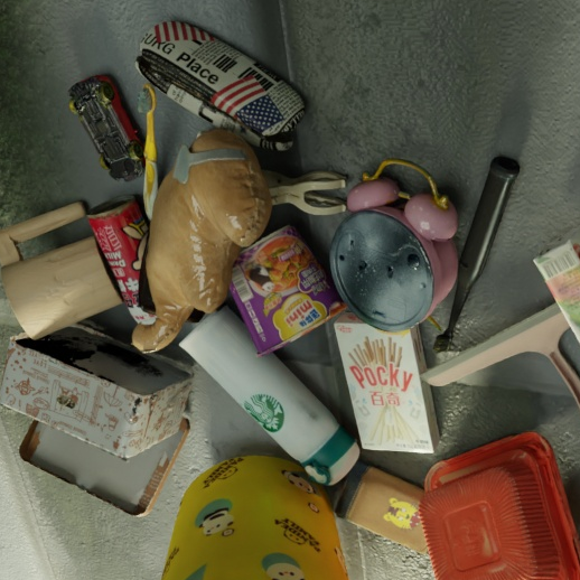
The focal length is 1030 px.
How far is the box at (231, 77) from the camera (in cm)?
93.2
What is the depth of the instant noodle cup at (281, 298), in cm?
101.0
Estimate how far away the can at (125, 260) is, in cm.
109.1
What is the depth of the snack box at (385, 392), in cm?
106.8
